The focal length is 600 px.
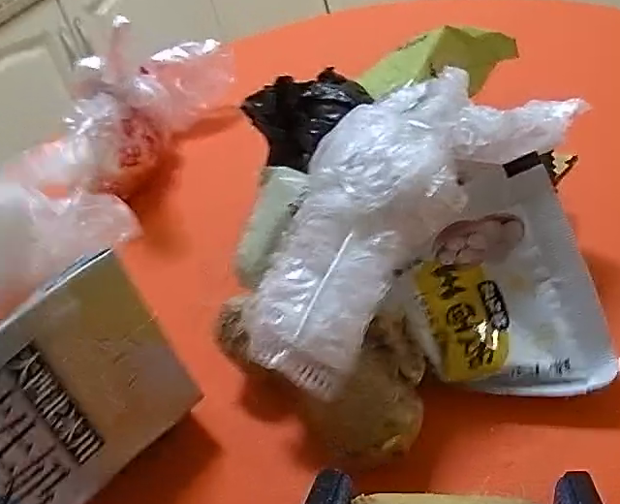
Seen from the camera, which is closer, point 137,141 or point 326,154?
point 326,154

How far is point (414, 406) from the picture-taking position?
131 mm

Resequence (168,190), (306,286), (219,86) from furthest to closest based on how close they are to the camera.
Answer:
(219,86) → (168,190) → (306,286)

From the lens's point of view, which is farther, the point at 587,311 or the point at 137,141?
the point at 137,141

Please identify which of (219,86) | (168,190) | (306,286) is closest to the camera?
(306,286)

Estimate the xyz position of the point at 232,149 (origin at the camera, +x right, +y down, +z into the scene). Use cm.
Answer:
(-4.0, -5.1, 29.4)

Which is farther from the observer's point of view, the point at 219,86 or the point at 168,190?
the point at 219,86

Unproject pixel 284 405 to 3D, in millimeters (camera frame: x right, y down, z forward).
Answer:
(-8, 41, 157)

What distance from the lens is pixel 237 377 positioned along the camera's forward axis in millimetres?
171

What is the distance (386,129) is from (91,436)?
10.1 cm

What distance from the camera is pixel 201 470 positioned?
0.15 m

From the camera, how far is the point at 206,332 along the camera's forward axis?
0.19 m

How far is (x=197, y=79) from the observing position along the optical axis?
1.082 ft

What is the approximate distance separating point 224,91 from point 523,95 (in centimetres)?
17.5

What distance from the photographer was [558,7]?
33.3 cm

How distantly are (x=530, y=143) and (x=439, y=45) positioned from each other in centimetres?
10.0

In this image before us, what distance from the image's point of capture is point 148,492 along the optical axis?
0.15m

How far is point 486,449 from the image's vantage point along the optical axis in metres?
0.13

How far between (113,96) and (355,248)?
221 millimetres

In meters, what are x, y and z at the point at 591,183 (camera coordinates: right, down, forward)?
(0.095, -0.026, 0.188)

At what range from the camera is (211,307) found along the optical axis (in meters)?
0.20

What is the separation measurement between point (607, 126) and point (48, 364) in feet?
0.69

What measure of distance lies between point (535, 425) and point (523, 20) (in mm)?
278
